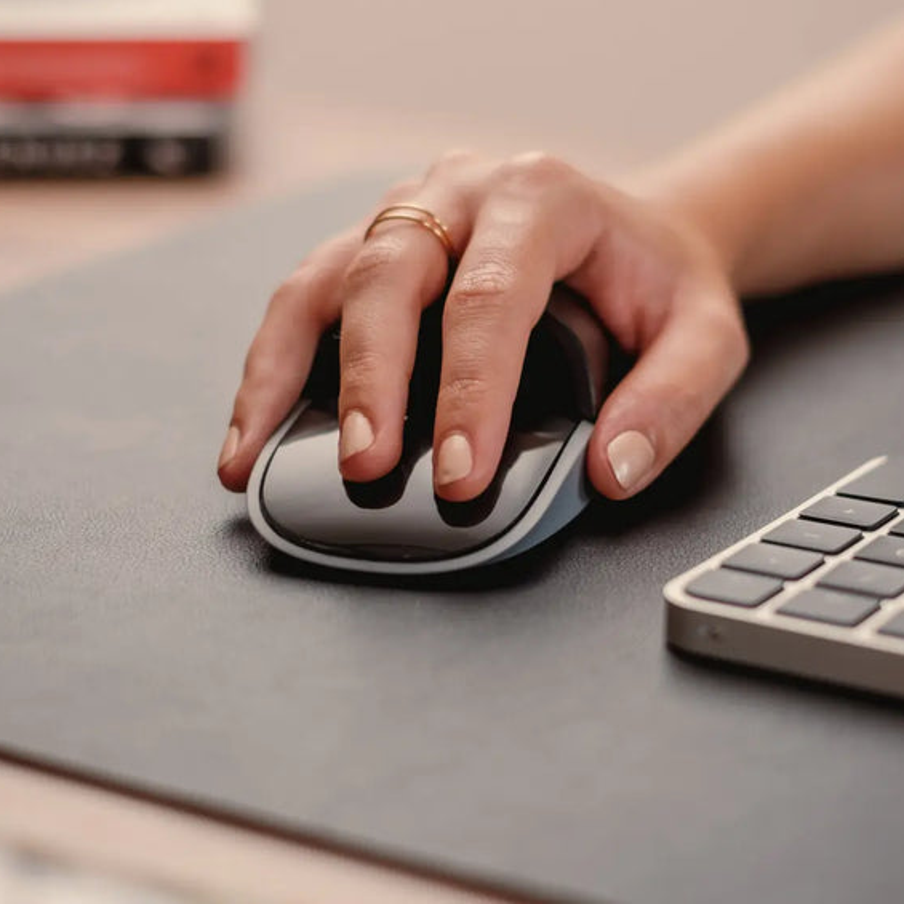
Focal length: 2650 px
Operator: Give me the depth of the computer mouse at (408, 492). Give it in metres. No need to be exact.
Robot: Estimated at 0.48 metres.
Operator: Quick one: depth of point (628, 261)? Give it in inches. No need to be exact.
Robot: Its depth is about 22 inches.
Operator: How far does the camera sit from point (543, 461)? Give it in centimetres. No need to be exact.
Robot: That's 49 centimetres.
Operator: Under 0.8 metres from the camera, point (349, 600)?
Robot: Yes.
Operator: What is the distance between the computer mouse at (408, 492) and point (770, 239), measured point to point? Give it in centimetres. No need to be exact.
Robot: The distance is about 18 centimetres.
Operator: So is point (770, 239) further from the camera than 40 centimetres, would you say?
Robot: Yes.
